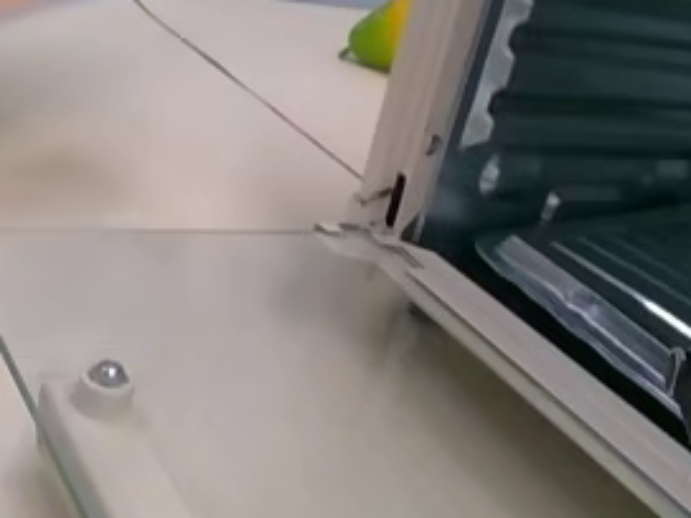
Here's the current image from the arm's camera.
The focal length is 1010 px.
How far is the spot at column 39, row 412 from where the picture was taken in m? Digits only.
0.235
Compute the depth of the spot at column 395, row 270 in camera coordinates. Measure in m. Digits only.
0.325
what is distance of the spot at column 128, row 420 to the camera
Measure in m. Digits only.
0.235
